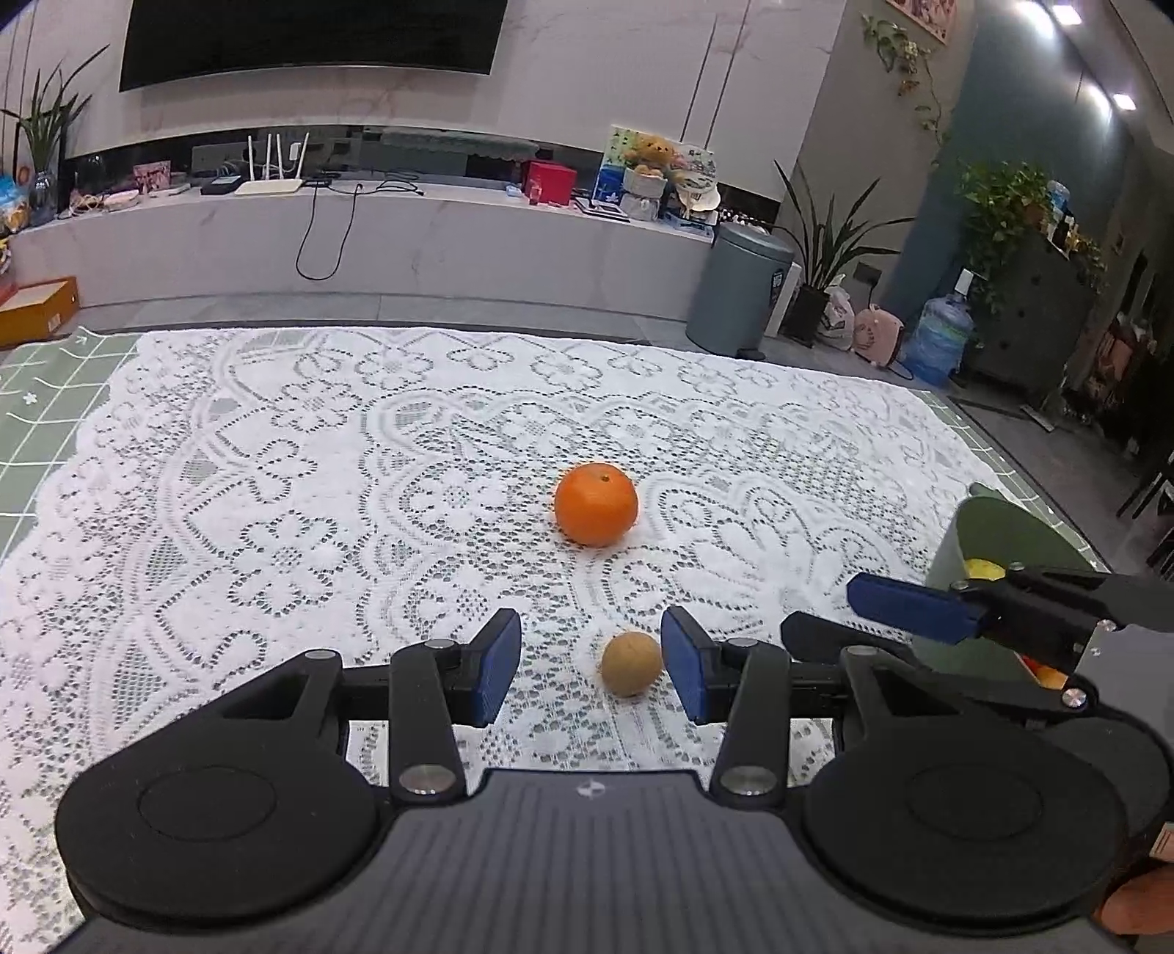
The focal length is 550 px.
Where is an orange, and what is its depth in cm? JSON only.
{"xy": [596, 505], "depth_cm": 27.5}
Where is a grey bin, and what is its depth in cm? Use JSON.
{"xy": [748, 266], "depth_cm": 148.9}
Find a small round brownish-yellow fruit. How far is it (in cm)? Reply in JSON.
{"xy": [629, 667], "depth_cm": 22.1}
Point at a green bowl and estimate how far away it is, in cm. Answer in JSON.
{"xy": [988, 528], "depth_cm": 29.1}
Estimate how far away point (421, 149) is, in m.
1.464
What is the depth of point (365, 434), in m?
0.323
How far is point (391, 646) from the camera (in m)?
0.218
